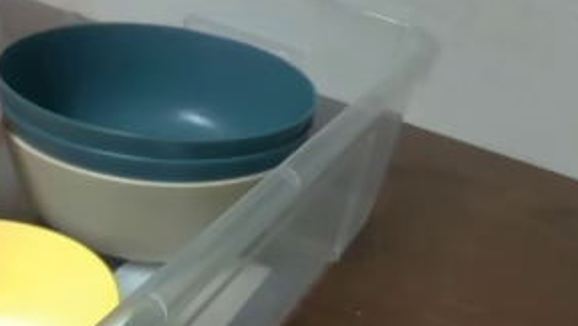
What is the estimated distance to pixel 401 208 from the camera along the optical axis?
495 mm

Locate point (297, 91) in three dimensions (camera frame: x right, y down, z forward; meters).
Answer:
(0.007, -0.043, 0.406)

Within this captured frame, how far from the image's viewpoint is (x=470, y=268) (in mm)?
434

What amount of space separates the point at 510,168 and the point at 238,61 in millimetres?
285

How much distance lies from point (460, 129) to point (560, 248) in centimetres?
17.9

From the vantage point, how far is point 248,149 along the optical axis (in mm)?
339

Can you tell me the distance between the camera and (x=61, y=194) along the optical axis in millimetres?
343

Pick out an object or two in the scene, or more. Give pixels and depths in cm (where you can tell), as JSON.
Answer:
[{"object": "cream bowl", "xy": [125, 196], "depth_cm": 33.2}, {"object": "container", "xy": [284, 232]}]

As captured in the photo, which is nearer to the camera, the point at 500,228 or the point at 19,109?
the point at 19,109

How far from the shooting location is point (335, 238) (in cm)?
40.1

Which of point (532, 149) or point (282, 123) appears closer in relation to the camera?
point (282, 123)

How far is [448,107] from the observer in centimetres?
61.1

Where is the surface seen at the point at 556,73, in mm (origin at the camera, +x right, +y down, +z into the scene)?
(236, -81, 553)

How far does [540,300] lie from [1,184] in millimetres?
347

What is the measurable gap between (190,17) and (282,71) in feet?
0.31

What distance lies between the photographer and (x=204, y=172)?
0.33 metres

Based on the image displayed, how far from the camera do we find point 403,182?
53.2cm

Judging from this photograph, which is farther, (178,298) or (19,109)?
(19,109)
